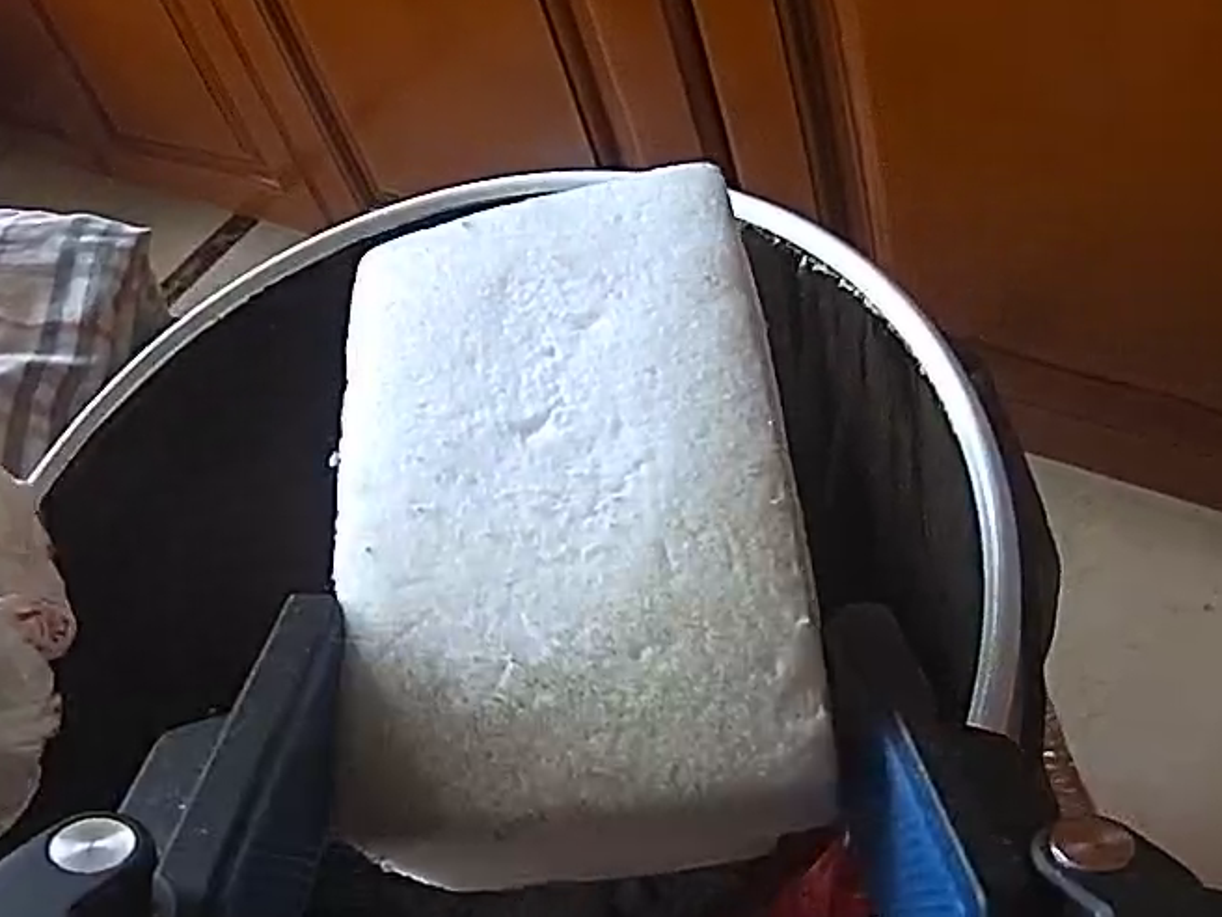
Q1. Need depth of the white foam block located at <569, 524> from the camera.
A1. roughly 0.114 m

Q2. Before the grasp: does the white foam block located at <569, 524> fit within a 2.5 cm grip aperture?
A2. nope

